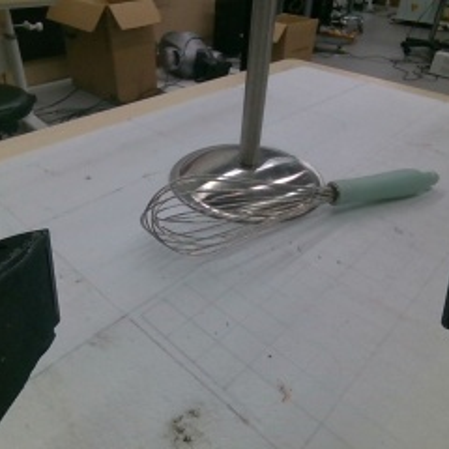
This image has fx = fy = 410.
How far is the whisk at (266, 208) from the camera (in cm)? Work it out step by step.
Physical span ≈ 26.1 cm
Opposite edges: (141, 221), (421, 192)
Apparent span = √((421 - 141)² + (221 - 192)²) = 281 px
Distance = focal length × physical span / apparent span = 410 × 26.1 / 281 = 38.1 cm
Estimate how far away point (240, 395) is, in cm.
21.4
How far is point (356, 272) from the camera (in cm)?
29.6
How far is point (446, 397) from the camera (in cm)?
21.7
